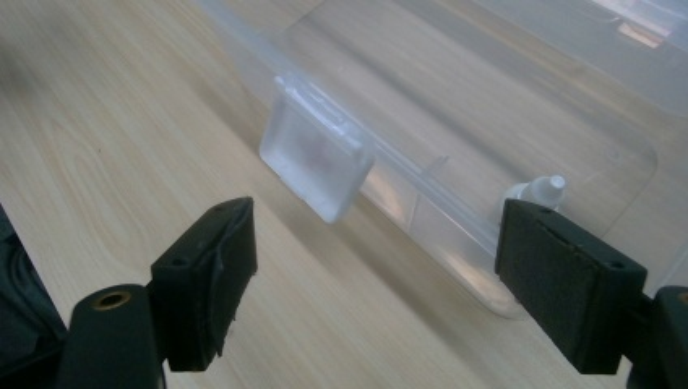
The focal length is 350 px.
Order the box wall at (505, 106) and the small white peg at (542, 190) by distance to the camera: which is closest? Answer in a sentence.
The small white peg is closest.
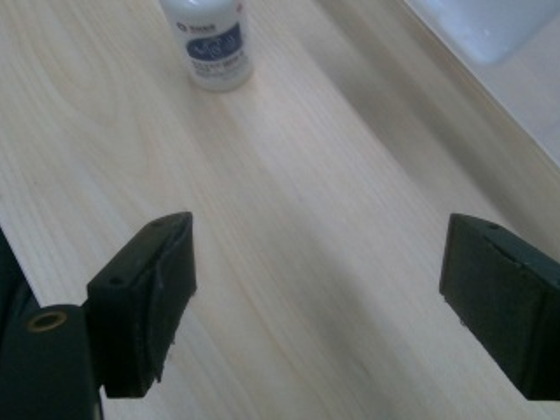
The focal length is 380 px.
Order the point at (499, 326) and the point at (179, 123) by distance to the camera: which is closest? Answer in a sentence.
The point at (499, 326) is closest.
